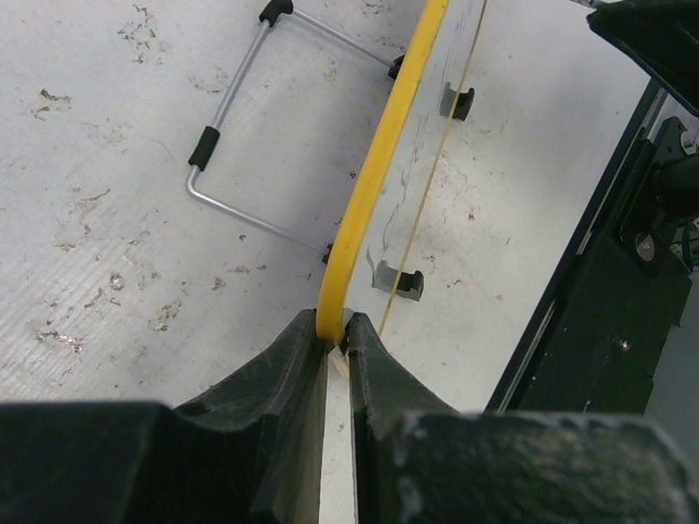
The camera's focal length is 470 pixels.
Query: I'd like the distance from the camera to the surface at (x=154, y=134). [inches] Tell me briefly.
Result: The surface at (x=154, y=134) lies at roughly 11.1 in from the camera.
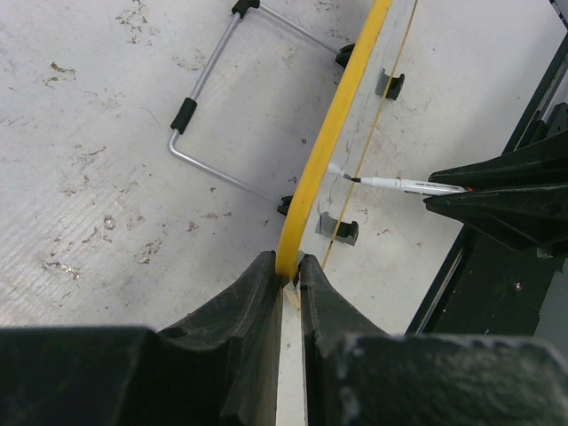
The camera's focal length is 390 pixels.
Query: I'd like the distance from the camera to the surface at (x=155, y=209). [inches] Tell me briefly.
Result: The surface at (x=155, y=209) lies at roughly 10.9 in from the camera.
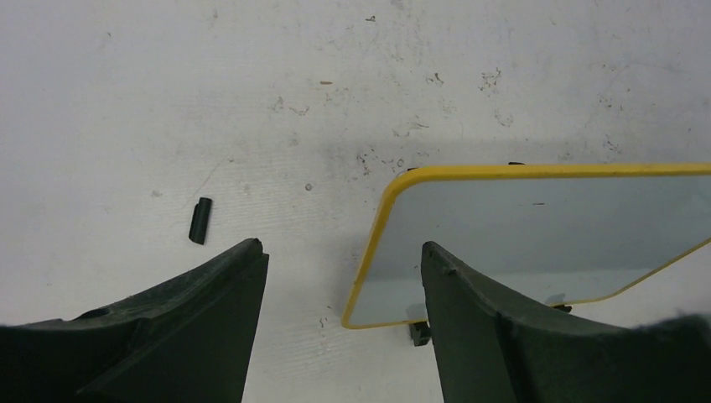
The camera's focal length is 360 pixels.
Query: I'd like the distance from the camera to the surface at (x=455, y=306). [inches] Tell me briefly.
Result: The surface at (x=455, y=306) lies at roughly 3.8 in from the camera.
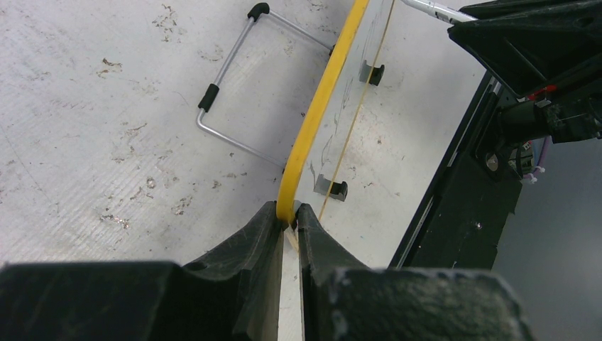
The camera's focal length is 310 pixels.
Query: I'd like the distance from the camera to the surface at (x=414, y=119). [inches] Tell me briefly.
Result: The surface at (x=414, y=119) lies at roughly 16.5 in from the camera.
